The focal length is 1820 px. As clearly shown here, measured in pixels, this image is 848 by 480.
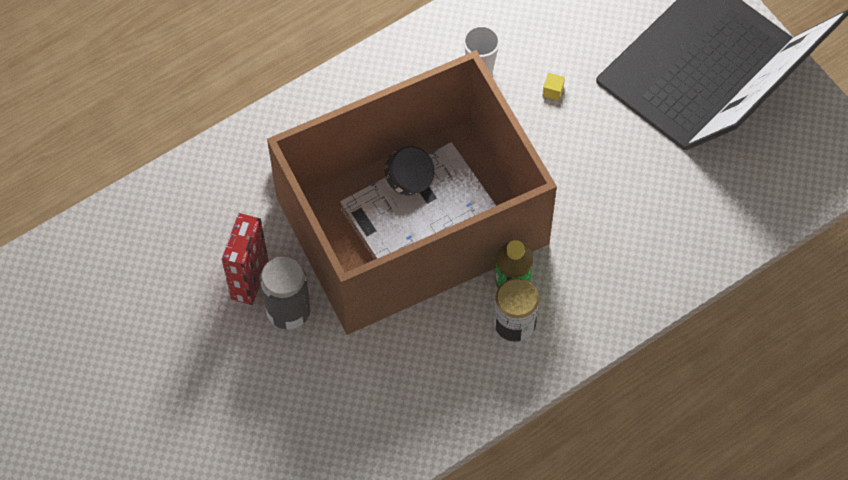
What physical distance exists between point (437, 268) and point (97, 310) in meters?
0.61

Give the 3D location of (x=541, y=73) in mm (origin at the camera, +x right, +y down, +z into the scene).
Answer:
(220, -312, 3416)

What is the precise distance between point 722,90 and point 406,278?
735mm

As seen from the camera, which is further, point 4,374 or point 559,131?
point 559,131

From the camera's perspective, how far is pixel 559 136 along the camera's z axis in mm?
3356

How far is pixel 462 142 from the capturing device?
10.984ft

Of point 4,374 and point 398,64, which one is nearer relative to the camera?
point 4,374

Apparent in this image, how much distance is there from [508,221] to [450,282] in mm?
179

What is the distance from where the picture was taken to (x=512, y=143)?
10.384ft

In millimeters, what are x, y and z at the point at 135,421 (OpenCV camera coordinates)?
(-492, 310, 3113)

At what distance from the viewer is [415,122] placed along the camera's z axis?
3.27 metres

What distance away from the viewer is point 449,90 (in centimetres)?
323.3

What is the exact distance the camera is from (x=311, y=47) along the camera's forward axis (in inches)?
165.81

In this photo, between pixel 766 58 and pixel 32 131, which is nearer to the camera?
pixel 766 58

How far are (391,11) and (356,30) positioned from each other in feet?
0.32

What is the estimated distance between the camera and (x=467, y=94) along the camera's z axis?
10.750 ft

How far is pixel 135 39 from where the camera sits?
13.856ft
